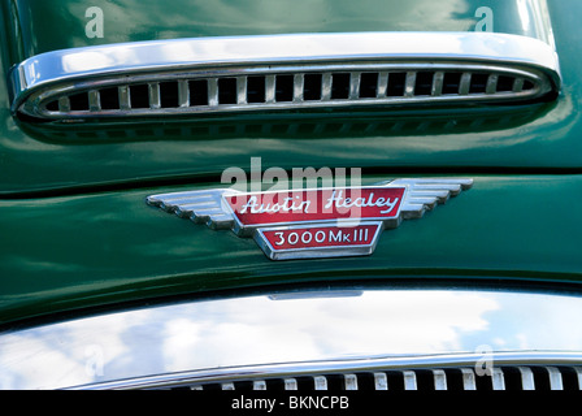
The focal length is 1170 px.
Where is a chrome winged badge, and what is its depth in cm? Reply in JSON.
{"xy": [313, 215], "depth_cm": 82.6}
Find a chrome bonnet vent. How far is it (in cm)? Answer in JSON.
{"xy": [285, 76], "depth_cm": 86.4}
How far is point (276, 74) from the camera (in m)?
0.85
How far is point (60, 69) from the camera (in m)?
0.84
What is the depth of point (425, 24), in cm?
89.9
